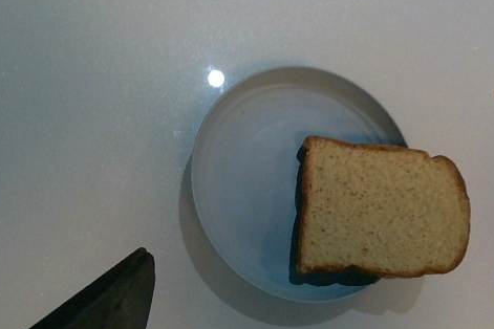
[INFO] finger-to-plate near (x=244, y=173) gap: 10 inches
